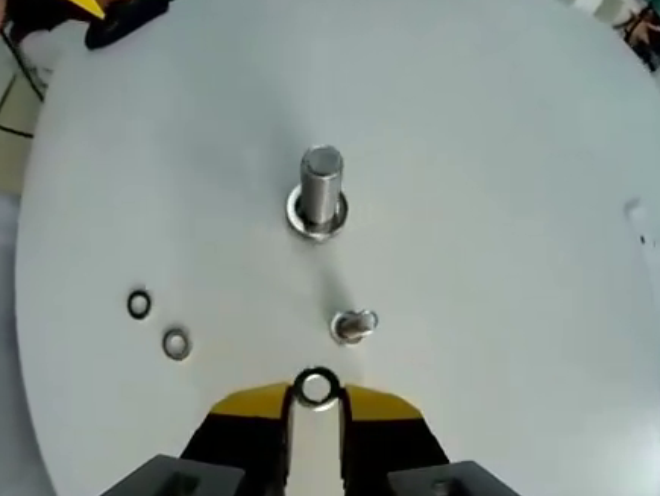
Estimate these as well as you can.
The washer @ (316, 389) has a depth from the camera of 123 millimeters.
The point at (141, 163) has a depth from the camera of 205 millimeters.
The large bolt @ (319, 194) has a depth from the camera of 148 millimeters.
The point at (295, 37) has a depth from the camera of 257 millimeters.
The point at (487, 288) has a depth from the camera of 195 millimeters.
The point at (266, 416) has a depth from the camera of 83 millimeters.
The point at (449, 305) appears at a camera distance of 190 millimeters.
